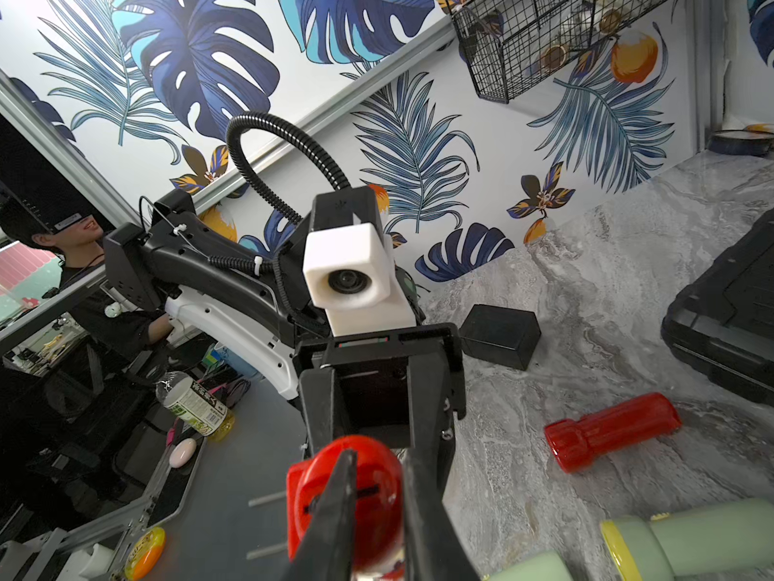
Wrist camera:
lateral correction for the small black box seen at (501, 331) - right
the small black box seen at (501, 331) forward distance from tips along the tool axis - 0.335 metres
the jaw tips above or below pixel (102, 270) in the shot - below
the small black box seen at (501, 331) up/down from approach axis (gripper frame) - down 0.182 metres
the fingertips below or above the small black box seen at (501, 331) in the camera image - below
